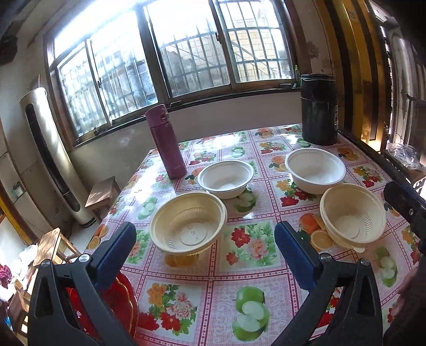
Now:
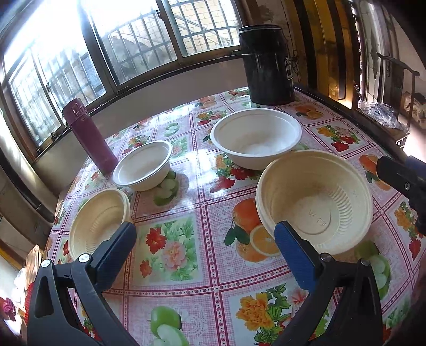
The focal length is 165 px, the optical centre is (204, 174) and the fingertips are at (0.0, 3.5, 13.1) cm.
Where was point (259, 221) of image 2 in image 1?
[318, 228]
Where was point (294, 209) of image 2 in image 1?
[338, 223]
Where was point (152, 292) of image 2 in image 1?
[239, 276]
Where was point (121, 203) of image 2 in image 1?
[210, 205]
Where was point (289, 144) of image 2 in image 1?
[336, 178]
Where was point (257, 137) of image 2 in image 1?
[314, 170]
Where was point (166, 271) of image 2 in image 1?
[252, 259]
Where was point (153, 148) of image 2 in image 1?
[231, 165]
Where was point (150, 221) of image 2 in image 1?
[234, 223]
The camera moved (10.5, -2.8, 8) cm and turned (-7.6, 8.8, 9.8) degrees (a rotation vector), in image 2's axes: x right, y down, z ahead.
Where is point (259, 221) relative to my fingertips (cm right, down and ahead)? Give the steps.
Same point in image 1: (318, 228)
Lens distortion: too large to triangulate
Depth ≈ 19.3 cm
Right of the camera ≈ 6.9 cm
Down from the camera ≈ 5.9 cm
Offset = (right, down, depth) - fingertips = (6.9, 5.9, 19.3) - (0.0, 3.5, 13.1) = (6.9, 2.4, 6.2) cm
Would closing now pinch that exact spot? no
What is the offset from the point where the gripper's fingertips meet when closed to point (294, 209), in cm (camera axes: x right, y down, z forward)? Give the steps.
Same point in image 1: (338, 223)
Lens distortion: too large to triangulate
Depth ≈ 18.6 cm
Right of the camera ≈ 11.7 cm
Down from the camera ≈ 4.5 cm
Offset = (right, down, depth) - fingertips = (11.7, 4.5, 18.6) - (0.0, 3.5, 13.1) = (11.7, 1.0, 5.5) cm
Would closing now pinch that exact spot? no
